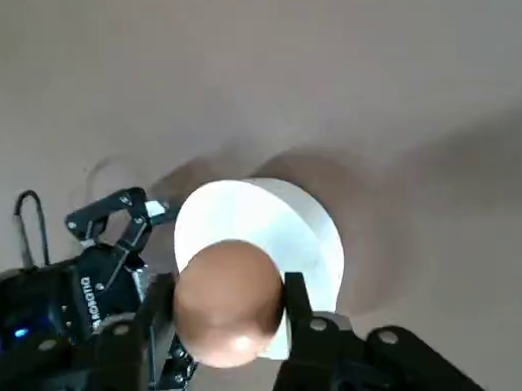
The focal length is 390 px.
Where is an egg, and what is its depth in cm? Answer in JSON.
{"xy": [229, 286], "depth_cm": 13.2}
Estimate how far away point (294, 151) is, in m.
0.257
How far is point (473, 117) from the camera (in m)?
0.193
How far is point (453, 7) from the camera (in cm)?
18.7
